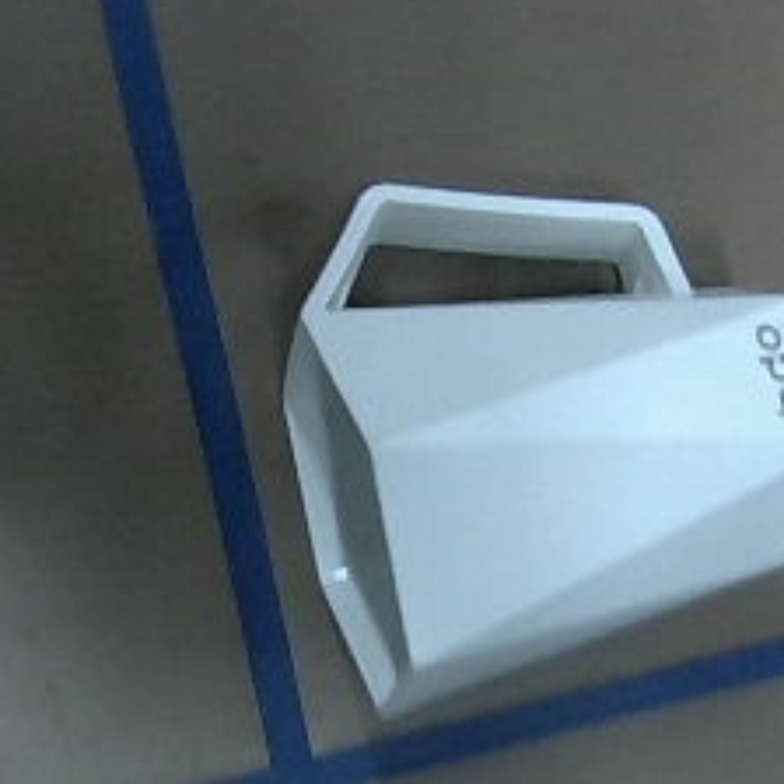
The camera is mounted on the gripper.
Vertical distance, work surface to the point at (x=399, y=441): 7.7 centimetres.
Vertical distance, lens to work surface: 36.9 centimetres.
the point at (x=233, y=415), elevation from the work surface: 0.0 centimetres.
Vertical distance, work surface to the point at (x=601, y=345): 6.0 centimetres.
